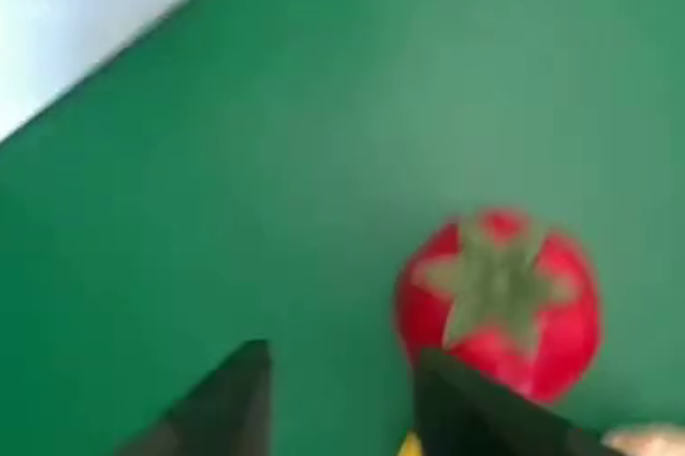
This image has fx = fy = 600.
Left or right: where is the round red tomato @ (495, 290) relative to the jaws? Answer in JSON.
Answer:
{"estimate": "right"}
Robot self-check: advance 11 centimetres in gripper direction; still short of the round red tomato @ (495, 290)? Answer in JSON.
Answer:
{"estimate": false}
